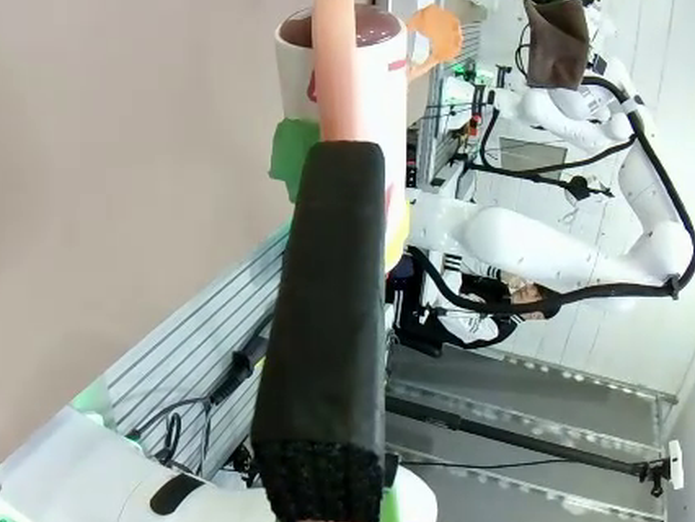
- Measured from the camera, is the spot at pixel column 26, row 126 farther than the rough black foam sleeve at column 325, row 317?
- Yes
- The spot at pixel column 624, row 5 — depth?
- Approximately 318.8 centimetres
- Estimate how far from the lens the spot at pixel column 5, row 255 is.
- Approximately 30.0 centimetres
- With the spot at pixel column 547, row 263 as zero, what's the depth of the spot at pixel column 480, row 470?
- Approximately 237.0 centimetres
- Measured from the camera, is the spot at pixel column 511, row 462 farther than the spot at pixel column 155, row 384?
- Yes
- What is the direct line distance between the rough black foam sleeve at column 325, row 317 and the spot at pixel column 511, row 462?
- Approximately 378.7 centimetres
- Please estimate how far the spot at pixel column 155, row 384 lies from the spot at pixel column 26, row 126.
- Approximately 50.1 centimetres
- Estimate the real-world distance between the spot at pixel column 624, row 5 and the spot at pixel column 547, row 263.
- Approximately 302.1 centimetres
